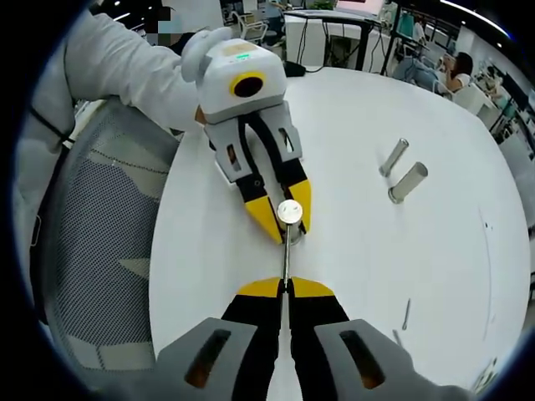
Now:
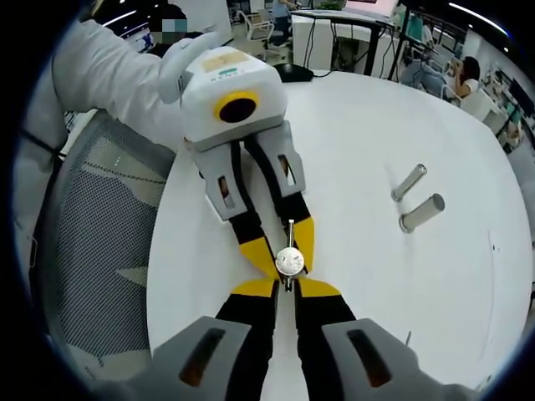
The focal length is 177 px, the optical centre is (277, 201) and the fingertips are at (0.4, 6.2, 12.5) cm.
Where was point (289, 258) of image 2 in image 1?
[290, 208]
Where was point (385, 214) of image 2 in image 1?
[375, 187]
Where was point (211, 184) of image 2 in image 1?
[220, 151]
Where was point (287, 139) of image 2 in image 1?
[287, 115]
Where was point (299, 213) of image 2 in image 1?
[297, 176]
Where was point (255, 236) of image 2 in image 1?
[259, 195]
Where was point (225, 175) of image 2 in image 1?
[233, 144]
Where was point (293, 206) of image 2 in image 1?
[292, 171]
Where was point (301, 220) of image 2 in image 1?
[299, 182]
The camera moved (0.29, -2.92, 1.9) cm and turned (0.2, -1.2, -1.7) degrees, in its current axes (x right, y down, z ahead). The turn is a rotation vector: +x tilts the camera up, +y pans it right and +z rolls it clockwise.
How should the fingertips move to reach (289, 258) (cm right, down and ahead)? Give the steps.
Same point in image 1: (290, 208)
Lens distortion: small
With the camera's turn undone = (290, 208) rotated by (-0.2, 1.2, 1.7) degrees = (294, 209)
Shift in y = 209 - 258 = -49 px
Pixels from centre = 209 - 201 = 8 px
Depth = (focal length * move down - pixels from centre * move ahead) / shift = (177 * (-2.92) - 8 * 1.9) / (-49) = (-516.84 - 15.2) / (-49) = -532.04 / (-49) = 10.9 cm
Right of the camera = (x - centre x) * depth / focal length = (289 - 277) * 10.9 / 177 = 0.7 cm
Down from the camera = (y - centre y) * depth / focal length = (258 - 201) * 10.9 / 177 = 3.5 cm
Offset = (right, down, depth) - fingertips = (0.7, 3.5, 10.9) - (0.4, 6.2, 12.5) = (0.3, -2.7, -1.6) cm
Between the fingers? no
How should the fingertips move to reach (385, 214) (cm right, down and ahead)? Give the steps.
Same point in image 1: (375, 187)
Lens distortion: too large to triangulate
Depth ≈ 18.3 cm
Right of the camera ≈ 12.9 cm
Down from the camera ≈ 1.5 cm
Offset = (right, down, depth) - fingertips = (12.9, 1.5, 18.3) - (0.4, 6.2, 12.5) = (12.5, -4.7, 5.8) cm
Between the fingers? no
